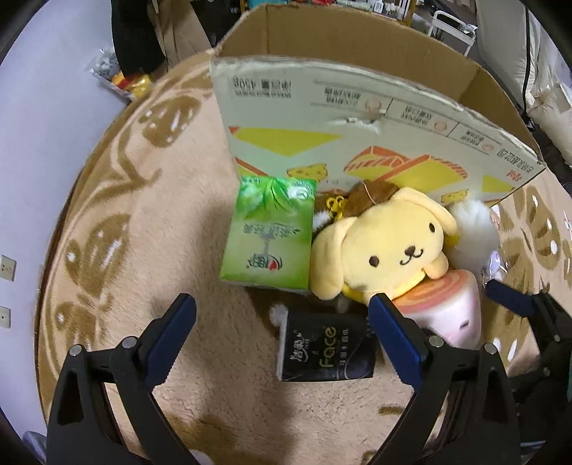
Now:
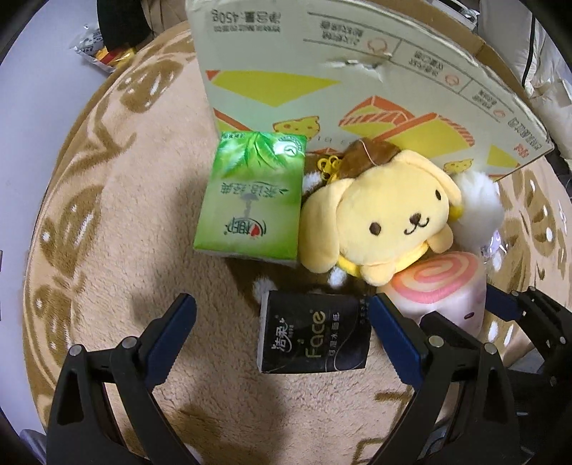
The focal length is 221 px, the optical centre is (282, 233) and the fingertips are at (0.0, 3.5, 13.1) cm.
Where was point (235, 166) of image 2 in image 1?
[255, 209]
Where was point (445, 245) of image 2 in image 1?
[441, 271]
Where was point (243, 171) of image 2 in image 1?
[262, 214]
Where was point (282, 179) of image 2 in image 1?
[295, 221]
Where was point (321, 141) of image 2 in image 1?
[329, 184]
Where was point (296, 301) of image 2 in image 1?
[311, 318]
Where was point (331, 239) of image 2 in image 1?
[336, 271]
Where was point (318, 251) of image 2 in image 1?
[326, 281]
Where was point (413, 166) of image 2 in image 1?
[410, 203]
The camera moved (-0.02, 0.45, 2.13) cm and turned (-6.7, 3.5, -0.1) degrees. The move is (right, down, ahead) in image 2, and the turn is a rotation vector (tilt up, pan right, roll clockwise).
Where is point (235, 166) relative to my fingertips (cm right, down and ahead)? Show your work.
In image 1: (255, 209)
Lens distortion: too large to triangulate
Depth by eye ≈ 11.4 cm
Right of the camera ≈ -2.6 cm
Down from the camera ≈ -3.6 cm
From the fingertips = (right, down, depth) - fingertips = (-2.6, -3.6, 11.4) - (0.0, 3.5, 13.1) = (-2.6, -7.1, -1.7) cm
Between the fingers? no
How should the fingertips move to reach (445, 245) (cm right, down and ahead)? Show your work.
In image 1: (441, 271)
Lens distortion: large, but it has little effect on this depth
With the camera's turn undone = (441, 271) rotated by (6.7, -3.5, 0.1) degrees = (419, 244)
Shift in x = 419 - 445 = -26 px
Pixels from centre = 419 - 282 = 137 px
Depth = (focal length · move right - pixels from centre · move ahead) / shift = (221 · (-0.02) - 137 · 2.13) / (-26) = (-4.42 - 291.81) / (-26) = -296.23 / (-26) = 11.4 cm
Right of the camera ≈ 10.5 cm
Down from the camera ≈ 0.8 cm
From the fingertips = (right, down, depth) - fingertips = (10.5, 0.8, 11.4) - (0.0, 3.5, 13.1) = (10.5, -2.7, -1.7) cm
Between the fingers? no
